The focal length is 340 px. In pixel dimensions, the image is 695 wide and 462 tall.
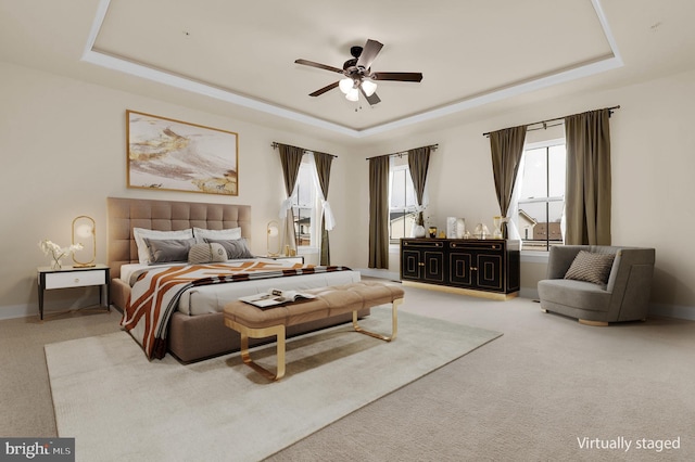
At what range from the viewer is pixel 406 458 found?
1547mm

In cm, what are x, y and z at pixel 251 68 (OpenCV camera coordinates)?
(-121, -205, 431)

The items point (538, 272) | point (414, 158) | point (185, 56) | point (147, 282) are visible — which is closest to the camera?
point (147, 282)

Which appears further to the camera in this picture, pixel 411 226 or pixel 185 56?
pixel 411 226

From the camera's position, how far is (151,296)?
304 centimetres

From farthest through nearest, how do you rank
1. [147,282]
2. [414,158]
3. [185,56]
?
[414,158]
[185,56]
[147,282]

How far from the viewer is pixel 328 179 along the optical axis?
7152 mm

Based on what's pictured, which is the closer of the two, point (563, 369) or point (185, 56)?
point (563, 369)

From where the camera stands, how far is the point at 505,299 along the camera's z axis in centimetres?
509

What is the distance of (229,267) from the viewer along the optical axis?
3.96 meters

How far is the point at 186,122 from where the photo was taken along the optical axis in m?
5.24

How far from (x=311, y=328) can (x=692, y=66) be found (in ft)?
17.2

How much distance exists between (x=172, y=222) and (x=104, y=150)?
1.25 m

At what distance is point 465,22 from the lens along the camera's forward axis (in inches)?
132

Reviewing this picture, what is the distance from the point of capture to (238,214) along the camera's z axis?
5.71 metres

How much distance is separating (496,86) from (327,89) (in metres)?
2.59

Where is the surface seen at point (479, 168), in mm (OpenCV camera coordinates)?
(2273, -1076, 5879)

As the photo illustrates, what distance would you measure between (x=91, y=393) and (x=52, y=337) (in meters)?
1.63

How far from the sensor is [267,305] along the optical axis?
2.41m

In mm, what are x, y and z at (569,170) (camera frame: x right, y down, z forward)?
(3142, -853, 4828)

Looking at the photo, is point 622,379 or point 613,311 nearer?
point 622,379

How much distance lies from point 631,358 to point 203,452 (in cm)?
321

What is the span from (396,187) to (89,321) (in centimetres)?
563
